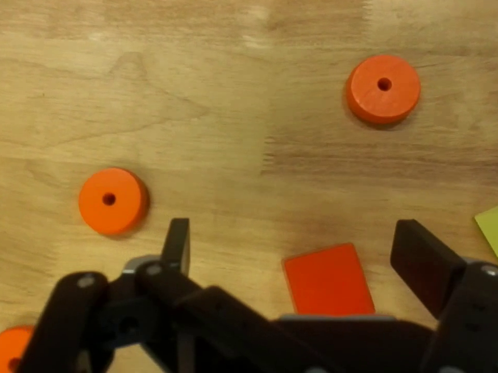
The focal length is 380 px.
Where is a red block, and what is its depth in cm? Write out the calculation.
Position in the image: (324, 275)
Edge pixels: (291, 295), (364, 276)
Apparent span = √((364 - 291)² + (295 - 276)²) = 75 px
Physical span ≈ 3.3 cm
Distance from the camera = focal length · physical span / apparent span = 380 · 3.3 / 75 = 16.7 cm
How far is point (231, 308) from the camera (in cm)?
9.0
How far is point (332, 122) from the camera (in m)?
0.210
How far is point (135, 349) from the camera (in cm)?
20.1
